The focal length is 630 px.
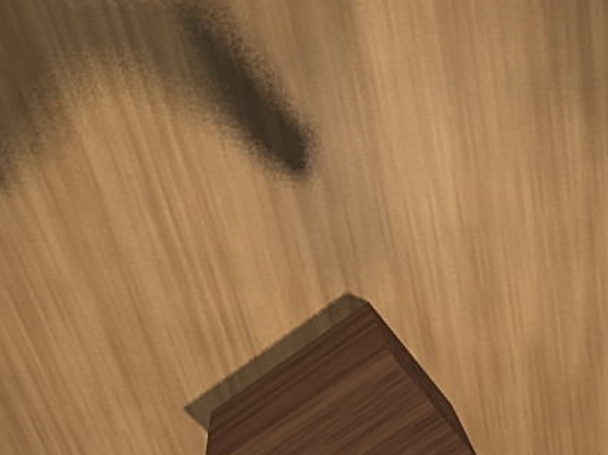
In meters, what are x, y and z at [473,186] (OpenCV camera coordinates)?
(0.060, -0.014, 0.223)

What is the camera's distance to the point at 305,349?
0.237m

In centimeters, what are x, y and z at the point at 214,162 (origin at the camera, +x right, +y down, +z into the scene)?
(-3.0, -2.2, 21.4)

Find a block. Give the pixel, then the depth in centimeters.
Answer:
(336, 440), 21.1 centimeters

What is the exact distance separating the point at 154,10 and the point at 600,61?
0.478 ft

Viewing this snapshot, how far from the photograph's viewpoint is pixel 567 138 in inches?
8.65

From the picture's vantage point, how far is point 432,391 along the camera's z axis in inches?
8.97

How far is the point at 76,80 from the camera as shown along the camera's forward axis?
0.665 feet

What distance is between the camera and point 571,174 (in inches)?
8.82

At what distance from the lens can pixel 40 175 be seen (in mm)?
211

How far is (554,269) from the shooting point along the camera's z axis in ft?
0.773

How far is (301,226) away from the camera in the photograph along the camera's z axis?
22.3cm
